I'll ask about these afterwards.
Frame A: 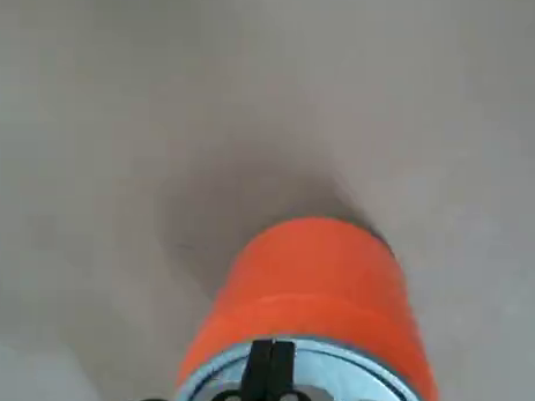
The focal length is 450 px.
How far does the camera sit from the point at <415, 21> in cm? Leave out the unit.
36.5
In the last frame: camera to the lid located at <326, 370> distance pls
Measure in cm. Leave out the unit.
18.2
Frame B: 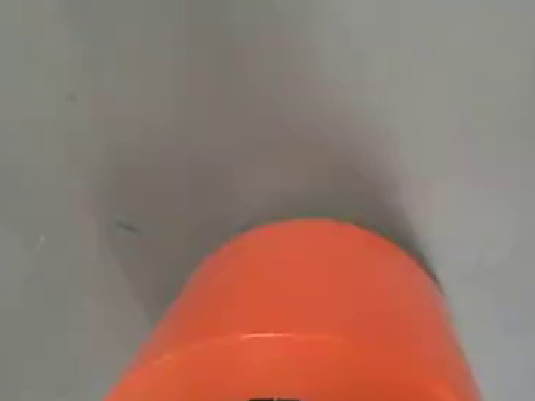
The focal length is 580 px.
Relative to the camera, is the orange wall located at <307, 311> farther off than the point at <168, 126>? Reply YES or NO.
NO
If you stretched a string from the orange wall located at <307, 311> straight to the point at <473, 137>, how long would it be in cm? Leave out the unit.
17.8
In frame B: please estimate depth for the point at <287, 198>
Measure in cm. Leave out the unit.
33.9
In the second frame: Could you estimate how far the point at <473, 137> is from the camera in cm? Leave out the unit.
31.8
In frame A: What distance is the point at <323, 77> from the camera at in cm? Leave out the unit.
38.5
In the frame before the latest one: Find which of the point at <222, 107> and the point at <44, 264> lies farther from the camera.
point at <44, 264>
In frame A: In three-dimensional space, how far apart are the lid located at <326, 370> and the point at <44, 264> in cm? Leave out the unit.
38.0
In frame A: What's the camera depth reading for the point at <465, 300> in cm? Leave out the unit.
41.9
